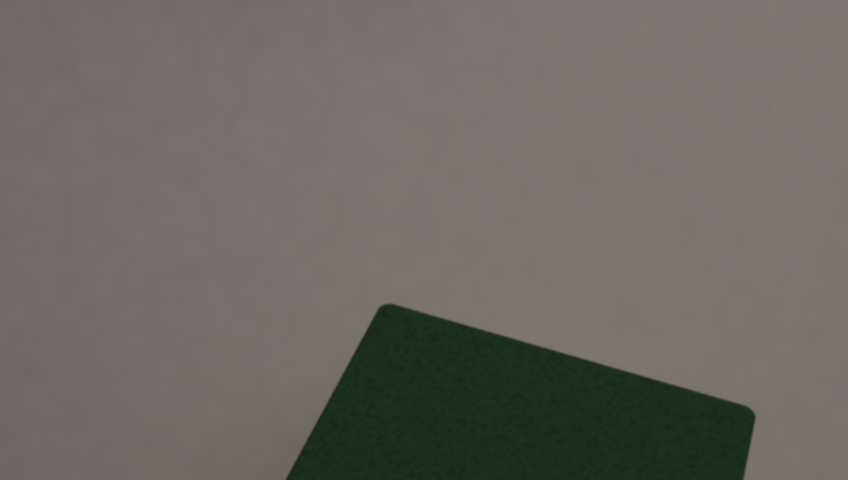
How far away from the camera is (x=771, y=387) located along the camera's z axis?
307 millimetres

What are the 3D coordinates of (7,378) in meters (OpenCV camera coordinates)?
(-0.115, 0.038, 0.306)

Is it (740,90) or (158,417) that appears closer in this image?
(158,417)

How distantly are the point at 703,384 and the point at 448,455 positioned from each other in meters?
0.096

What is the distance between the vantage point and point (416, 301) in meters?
0.328

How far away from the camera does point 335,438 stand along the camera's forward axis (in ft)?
0.813

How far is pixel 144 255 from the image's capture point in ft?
1.117

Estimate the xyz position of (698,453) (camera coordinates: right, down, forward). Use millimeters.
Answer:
(61, 47, 246)

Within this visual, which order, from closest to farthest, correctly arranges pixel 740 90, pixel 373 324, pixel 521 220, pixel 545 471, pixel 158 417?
pixel 545 471, pixel 373 324, pixel 158 417, pixel 521 220, pixel 740 90

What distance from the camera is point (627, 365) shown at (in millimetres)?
312

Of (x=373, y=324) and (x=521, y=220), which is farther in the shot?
(x=521, y=220)

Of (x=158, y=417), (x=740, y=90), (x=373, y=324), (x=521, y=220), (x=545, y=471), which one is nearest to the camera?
(x=545, y=471)

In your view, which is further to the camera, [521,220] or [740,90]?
[740,90]

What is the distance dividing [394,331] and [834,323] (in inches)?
5.44

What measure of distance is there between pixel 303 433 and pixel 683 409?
0.330 feet

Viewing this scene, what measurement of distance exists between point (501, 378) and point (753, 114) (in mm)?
183

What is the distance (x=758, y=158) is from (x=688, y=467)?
0.164 m

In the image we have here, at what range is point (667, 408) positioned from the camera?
10.03 inches

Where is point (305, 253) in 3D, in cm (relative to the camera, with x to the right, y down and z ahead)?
(-3.7, 0.4, 34.2)

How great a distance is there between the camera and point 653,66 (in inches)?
16.31

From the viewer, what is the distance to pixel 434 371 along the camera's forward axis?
262mm

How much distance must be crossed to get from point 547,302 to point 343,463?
0.106 meters

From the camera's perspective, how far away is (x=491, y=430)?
0.820ft
